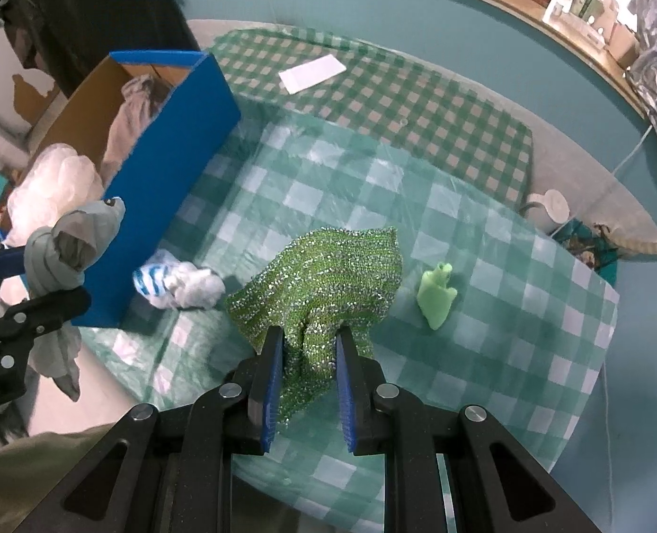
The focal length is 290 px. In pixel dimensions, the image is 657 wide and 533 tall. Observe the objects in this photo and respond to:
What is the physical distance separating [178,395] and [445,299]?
0.281 m

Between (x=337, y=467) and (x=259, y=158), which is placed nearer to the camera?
(x=337, y=467)

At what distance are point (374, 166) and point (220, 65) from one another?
87.8 cm

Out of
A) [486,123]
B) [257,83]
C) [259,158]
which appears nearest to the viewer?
[259,158]

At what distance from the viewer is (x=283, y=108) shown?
1.057 feet

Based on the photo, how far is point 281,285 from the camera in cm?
12.0

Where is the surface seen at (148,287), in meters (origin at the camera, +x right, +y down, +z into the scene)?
(-0.167, 0.021, 0.235)

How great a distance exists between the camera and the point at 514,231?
0.279 meters

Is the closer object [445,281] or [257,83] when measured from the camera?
[445,281]

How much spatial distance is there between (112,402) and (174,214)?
57.4 cm

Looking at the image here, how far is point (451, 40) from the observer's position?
0.562 metres

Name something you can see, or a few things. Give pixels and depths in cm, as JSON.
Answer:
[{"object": "sparkly green cloth", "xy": [326, 278], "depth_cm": 11.5}]

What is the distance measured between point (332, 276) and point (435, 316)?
17.2 cm

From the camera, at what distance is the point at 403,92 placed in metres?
0.711

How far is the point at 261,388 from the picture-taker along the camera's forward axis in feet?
0.245

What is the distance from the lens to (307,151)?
30.9 cm

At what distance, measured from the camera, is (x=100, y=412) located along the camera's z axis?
50.3 cm

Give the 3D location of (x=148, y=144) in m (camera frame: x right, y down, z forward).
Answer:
(-0.160, -0.110, 0.210)
